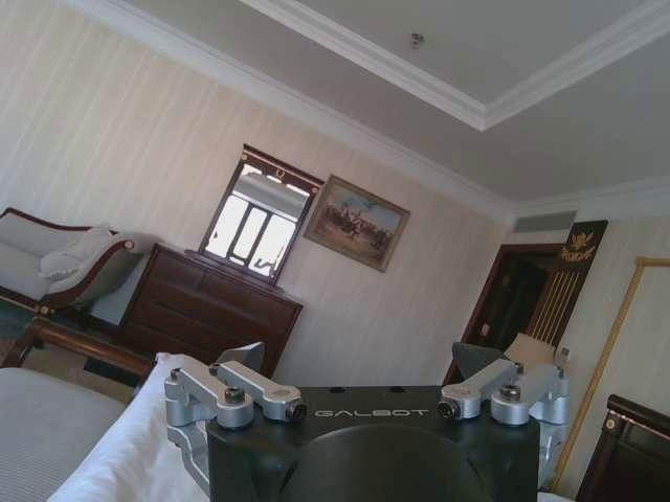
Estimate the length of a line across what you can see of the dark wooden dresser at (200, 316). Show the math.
Real span ≈ 113.8 cm
Endpoints: (136, 290), (282, 351)
Span in pixels = √((282 - 136)² + (351 - 290)²) = 158 px
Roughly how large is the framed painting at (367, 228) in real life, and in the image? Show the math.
Real span ≈ 80.5 cm
Endpoints: (316, 205), (397, 241)
Span in pixels = √((397 - 316)² + (241 - 205)²) = 89 px
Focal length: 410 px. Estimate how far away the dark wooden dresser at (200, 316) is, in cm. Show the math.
Distance = focal length · real span / span in pixels = 410 · 113.8 / 158 = 295.3 cm
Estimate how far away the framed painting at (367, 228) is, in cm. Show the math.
Distance = focal length · real span / span in pixels = 410 · 80.5 / 89 = 370.8 cm
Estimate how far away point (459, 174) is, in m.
3.792
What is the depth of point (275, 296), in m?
3.096
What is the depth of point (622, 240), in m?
2.603
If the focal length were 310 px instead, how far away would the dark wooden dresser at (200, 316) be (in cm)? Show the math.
Distance = focal length · real span / span in pixels = 310 · 113.8 / 158 = 223.3 cm
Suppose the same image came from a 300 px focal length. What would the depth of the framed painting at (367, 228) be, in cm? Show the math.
Distance = focal length · real span / span in pixels = 300 · 80.5 / 89 = 271.3 cm
